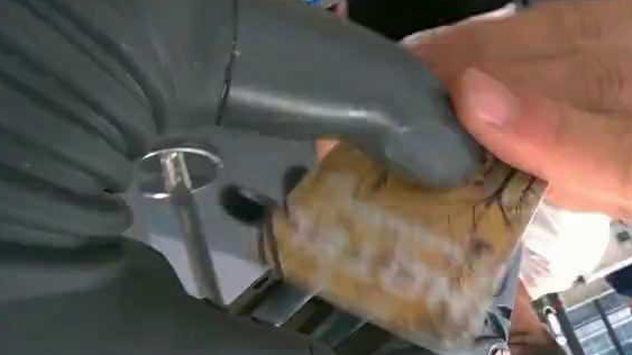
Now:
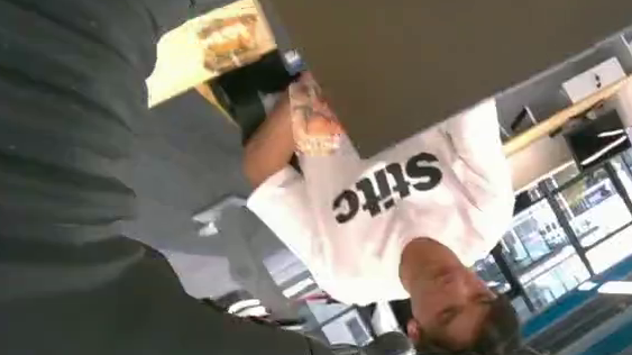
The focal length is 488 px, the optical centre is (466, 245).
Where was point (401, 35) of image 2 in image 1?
out of view
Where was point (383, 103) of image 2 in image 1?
out of view
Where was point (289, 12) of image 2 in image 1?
out of view
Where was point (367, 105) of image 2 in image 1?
out of view
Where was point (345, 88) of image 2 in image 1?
out of view
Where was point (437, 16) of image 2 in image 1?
out of view
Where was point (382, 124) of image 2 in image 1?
out of view
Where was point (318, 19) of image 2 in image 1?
out of view
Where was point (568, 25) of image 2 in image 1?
out of view
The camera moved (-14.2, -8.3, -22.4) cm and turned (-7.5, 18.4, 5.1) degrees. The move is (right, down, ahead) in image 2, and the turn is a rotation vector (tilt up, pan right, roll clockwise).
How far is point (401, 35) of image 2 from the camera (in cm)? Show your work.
In image 1: out of view, so can't triangulate
Estimated depth ≈ 42.3 cm
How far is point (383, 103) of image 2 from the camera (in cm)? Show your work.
In image 1: out of view, so can't triangulate
Estimated depth ≈ 40.2 cm
